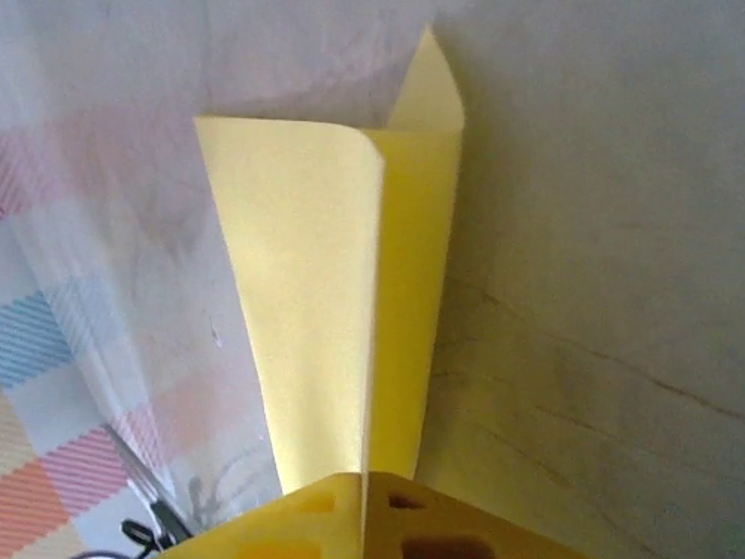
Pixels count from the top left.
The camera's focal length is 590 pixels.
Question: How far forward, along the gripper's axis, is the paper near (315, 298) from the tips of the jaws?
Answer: 2.7cm in the pointing direction.

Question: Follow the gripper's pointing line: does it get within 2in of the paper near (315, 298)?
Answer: Yes

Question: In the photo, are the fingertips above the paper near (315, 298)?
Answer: No.

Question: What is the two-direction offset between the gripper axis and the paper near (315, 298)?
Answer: Move 0.8cm to the left and 2.3cm up.

